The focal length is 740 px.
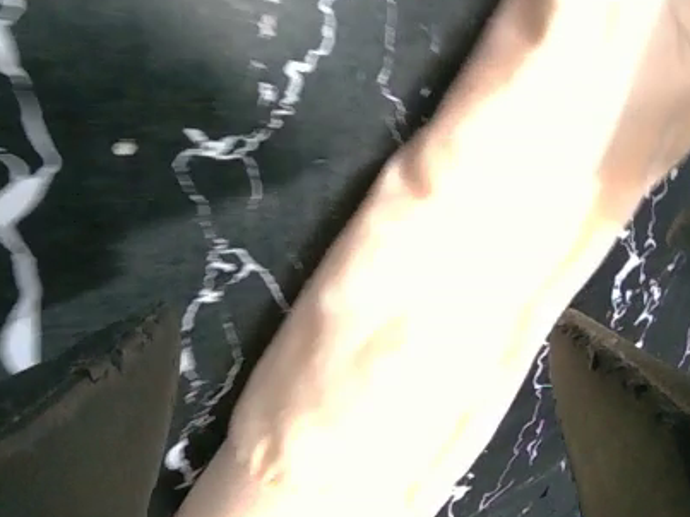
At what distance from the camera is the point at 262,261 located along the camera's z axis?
0.18 meters

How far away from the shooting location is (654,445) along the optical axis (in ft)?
0.30

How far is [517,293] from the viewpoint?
0.22m

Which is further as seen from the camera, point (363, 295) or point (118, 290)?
point (363, 295)

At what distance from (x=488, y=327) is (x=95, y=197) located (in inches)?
4.61

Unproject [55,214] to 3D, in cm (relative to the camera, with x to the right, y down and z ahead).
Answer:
(-5.7, -0.9, 14.7)

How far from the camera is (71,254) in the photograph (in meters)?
0.15

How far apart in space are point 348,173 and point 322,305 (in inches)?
1.31

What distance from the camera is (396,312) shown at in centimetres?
19.1

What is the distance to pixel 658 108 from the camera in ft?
0.67

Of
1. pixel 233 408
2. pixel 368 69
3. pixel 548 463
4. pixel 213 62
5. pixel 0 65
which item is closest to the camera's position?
pixel 0 65

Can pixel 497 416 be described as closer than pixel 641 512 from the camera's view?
No

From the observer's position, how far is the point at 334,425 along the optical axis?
0.630 ft

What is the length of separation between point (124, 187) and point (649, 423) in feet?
0.35

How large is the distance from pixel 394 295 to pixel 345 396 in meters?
0.03

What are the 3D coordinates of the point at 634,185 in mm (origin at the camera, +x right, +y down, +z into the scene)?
(88, -22, 221)

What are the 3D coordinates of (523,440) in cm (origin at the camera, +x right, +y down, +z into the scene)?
(7.4, 7.6, 30.8)

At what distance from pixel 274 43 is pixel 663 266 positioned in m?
0.21

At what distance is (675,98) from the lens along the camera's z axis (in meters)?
0.20

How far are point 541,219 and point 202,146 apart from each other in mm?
101

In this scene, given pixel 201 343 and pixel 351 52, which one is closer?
pixel 351 52

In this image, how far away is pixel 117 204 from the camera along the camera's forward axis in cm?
15.3

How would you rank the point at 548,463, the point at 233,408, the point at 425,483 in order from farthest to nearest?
the point at 548,463 > the point at 425,483 > the point at 233,408
